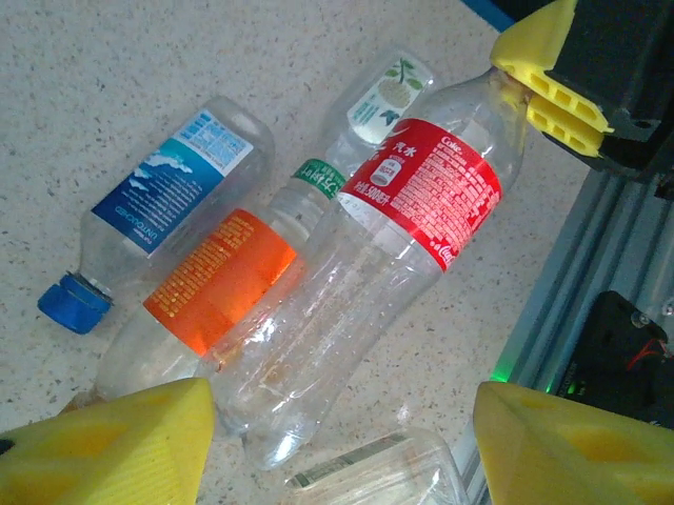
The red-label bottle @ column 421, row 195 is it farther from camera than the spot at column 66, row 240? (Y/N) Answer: N
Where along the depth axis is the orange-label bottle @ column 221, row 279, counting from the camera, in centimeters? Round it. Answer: around 22 cm
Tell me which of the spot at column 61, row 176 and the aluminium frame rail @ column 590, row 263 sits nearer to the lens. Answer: the spot at column 61, row 176
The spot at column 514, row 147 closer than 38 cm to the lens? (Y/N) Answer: Y
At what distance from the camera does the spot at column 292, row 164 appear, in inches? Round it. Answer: around 12 in
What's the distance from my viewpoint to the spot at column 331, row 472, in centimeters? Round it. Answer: around 26 cm
